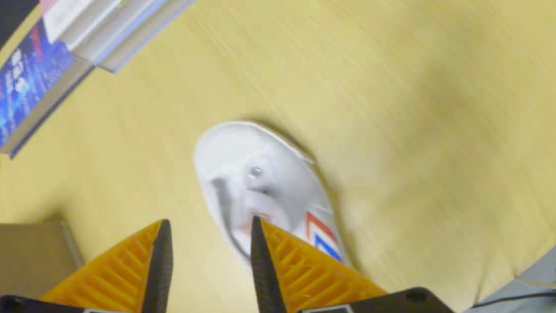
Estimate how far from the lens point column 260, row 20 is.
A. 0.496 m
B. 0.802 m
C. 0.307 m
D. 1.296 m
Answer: C
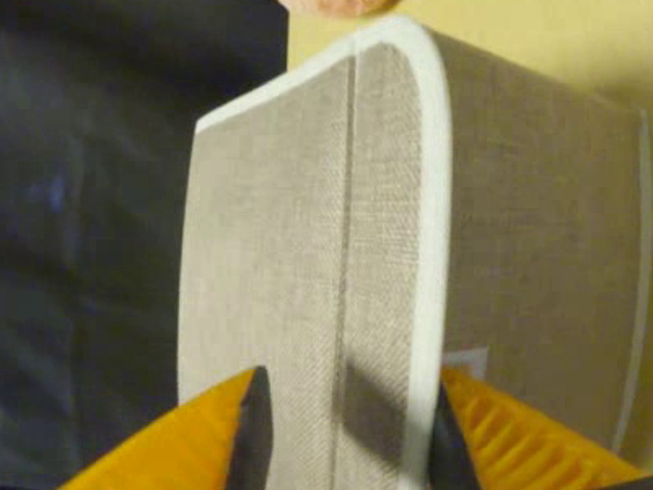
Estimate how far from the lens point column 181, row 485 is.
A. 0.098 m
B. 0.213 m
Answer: A
